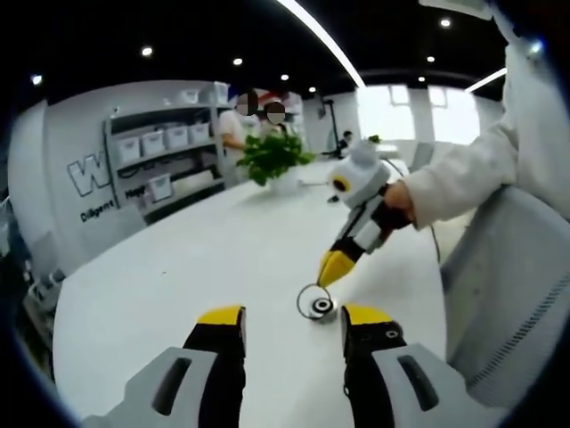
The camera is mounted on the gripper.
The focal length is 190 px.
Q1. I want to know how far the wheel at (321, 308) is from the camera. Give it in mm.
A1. Roughly 237 mm.

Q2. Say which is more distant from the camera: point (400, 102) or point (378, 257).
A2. Point (400, 102).

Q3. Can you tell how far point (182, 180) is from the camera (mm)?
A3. It's 2157 mm away.

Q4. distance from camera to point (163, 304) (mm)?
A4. Point (163, 304) sits about 291 mm away.

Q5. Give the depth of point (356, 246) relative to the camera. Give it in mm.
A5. 212 mm from the camera.

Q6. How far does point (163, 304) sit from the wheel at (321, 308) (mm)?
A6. Looks like 309 mm.

